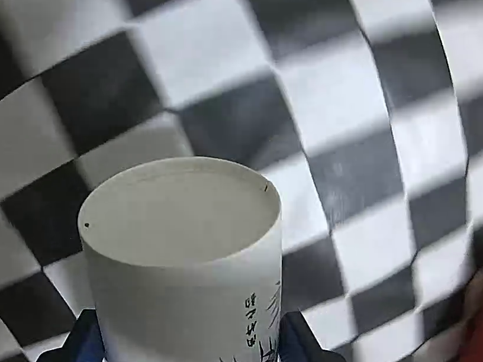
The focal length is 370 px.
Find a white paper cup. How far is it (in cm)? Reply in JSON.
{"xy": [182, 240], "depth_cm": 8.9}
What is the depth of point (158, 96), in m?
0.152
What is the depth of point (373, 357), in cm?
21.4
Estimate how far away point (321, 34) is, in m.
0.139
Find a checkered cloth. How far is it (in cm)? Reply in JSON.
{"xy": [27, 13], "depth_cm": 13.5}
